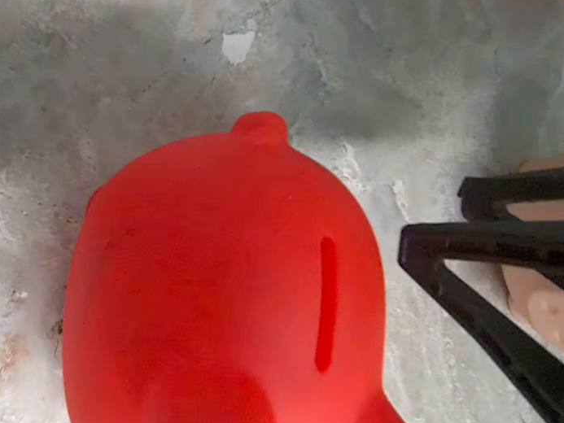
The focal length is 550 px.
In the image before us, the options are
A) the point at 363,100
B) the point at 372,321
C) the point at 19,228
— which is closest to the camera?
the point at 372,321

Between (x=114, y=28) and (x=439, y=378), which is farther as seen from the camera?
(x=439, y=378)

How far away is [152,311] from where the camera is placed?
0.471 feet

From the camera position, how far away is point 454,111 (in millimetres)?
345

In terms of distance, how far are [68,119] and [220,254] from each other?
0.339 ft

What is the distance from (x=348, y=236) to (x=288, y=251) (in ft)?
0.074

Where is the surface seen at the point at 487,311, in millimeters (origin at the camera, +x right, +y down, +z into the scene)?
(65, 30, 205)

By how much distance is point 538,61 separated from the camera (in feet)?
1.294

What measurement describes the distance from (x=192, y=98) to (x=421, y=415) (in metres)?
0.199

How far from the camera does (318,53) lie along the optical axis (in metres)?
0.286

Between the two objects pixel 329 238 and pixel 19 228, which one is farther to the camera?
pixel 19 228

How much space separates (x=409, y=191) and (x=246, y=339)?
0.650ft

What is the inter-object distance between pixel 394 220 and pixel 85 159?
0.563 ft

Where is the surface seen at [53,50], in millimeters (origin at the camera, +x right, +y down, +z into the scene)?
(-92, -61, 204)

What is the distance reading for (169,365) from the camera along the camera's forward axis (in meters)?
0.139

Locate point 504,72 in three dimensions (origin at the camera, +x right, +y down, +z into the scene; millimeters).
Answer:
(132, -82, 373)

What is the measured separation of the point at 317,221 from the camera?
0.159 m

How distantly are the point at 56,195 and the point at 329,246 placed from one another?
0.368 feet

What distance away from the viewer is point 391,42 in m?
0.316

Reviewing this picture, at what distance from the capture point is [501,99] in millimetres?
371

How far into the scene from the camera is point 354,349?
0.160 meters

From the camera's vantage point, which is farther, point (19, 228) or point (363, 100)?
point (363, 100)

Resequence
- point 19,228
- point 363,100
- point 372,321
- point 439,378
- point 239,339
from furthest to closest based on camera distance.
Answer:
point 439,378 > point 363,100 > point 19,228 > point 372,321 > point 239,339
